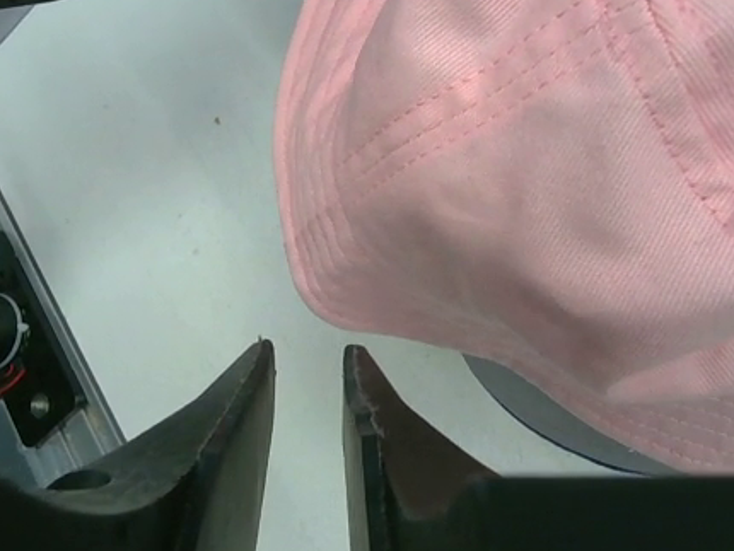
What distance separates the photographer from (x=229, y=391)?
0.115 m

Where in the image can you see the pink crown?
[608,121]

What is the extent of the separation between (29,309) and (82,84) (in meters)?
0.208

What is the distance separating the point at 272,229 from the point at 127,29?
0.247 m

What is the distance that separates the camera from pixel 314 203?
0.592ft

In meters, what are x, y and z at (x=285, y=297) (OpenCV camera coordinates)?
(-0.059, 0.016, 0.482)

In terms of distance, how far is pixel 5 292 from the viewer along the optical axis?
22.36 inches

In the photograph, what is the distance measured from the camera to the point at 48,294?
570mm

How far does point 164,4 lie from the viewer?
22.46 inches

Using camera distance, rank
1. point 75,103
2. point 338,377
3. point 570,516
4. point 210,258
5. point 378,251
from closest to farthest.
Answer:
point 570,516 → point 378,251 → point 338,377 → point 210,258 → point 75,103

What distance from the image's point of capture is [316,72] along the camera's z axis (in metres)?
0.191

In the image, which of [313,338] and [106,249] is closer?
[313,338]

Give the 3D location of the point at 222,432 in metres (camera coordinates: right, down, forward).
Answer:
(-0.021, 0.023, 0.096)

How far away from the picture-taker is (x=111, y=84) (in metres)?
0.579

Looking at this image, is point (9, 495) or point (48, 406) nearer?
point (9, 495)

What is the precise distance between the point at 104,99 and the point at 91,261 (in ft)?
0.478

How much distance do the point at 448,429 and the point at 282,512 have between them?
39.4cm

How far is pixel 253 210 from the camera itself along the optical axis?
0.504 metres
